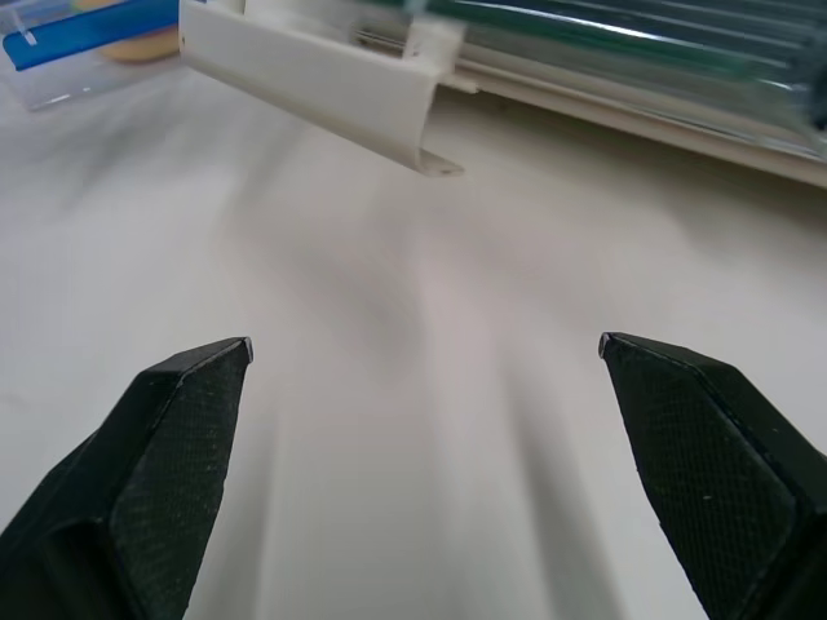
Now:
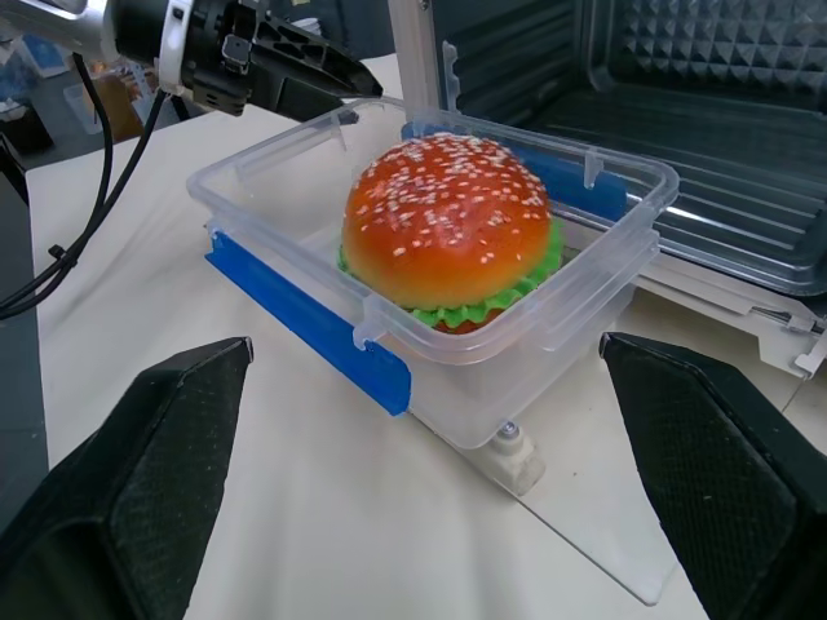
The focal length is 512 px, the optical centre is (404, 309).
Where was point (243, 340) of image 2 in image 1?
on the gripper
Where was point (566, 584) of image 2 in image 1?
[476, 465]
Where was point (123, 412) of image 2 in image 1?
on the gripper
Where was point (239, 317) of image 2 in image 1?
[127, 197]
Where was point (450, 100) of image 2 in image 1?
out of view
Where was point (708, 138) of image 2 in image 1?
out of view
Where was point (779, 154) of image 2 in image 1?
out of view
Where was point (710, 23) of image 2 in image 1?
out of view
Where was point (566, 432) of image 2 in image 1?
[493, 295]
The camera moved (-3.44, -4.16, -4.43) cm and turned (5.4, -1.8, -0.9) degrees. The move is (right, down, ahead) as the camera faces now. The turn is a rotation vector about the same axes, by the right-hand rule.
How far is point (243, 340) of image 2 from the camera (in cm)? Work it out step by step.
In image 1: it moves with the camera, so can't triangulate
Estimated depth ≈ 9.7 cm
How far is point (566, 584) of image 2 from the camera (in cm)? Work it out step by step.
In image 1: (476, 465)
Lens distortion: small
Corrected for the turn = (476, 465) rotated by (-5.4, 1.8, 0.9) degrees = (492, 522)
Parallax in x = 492 - 566 = -74 px
Pixels from centre = 492 - 404 = 88 px
Depth = (focal length · move right - pixels from centre · move ahead) / parallax = (512 · (-3.44) - 88 · (-4.43)) / (-74) = (-1761.28 - (-389.84)) / (-74) = -1371.44 / (-74) = 18.5 cm
